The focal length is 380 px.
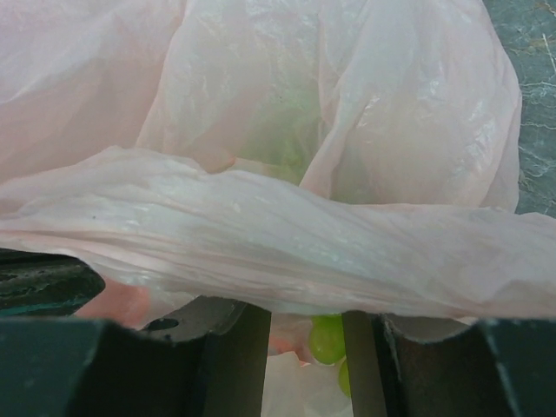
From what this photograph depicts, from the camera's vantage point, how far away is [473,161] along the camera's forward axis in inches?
5.53

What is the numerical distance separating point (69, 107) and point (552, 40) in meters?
0.243

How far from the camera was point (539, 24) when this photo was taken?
183mm

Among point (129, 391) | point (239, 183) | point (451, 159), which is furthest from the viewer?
point (451, 159)

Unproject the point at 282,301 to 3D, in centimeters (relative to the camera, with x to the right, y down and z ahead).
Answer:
(0.1, 2.3, 9.4)

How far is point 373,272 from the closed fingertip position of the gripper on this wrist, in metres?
0.059

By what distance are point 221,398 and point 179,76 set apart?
0.147 m

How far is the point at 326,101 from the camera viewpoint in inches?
6.04

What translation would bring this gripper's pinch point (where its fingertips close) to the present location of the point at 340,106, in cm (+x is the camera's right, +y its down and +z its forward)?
(1.3, -5.7, -0.5)

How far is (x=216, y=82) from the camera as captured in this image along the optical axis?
171 millimetres

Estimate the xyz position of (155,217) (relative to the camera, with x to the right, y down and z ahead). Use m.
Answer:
(-0.030, 0.002, 0.097)

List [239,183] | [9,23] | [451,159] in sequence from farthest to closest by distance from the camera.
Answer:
[9,23]
[451,159]
[239,183]

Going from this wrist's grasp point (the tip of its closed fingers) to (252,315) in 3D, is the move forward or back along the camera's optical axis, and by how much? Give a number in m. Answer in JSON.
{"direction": "back", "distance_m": 0.056}

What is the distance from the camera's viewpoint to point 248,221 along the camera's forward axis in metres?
0.093

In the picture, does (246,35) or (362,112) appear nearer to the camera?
(362,112)

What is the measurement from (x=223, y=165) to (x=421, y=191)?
88mm

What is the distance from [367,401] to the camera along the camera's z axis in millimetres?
76

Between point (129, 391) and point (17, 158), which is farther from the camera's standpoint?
point (17, 158)

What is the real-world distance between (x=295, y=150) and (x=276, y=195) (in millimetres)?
76

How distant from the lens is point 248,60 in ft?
0.556

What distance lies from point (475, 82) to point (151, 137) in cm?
14.3

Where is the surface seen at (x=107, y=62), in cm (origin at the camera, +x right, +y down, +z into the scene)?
(-8.2, -7.1, 18.7)

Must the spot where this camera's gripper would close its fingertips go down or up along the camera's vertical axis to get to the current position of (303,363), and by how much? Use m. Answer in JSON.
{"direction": "down", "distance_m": 0.060}

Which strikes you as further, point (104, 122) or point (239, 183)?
point (104, 122)

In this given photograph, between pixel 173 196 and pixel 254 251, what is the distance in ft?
0.083

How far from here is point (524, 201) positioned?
0.590 feet

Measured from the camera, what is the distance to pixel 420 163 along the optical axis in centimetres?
14.2
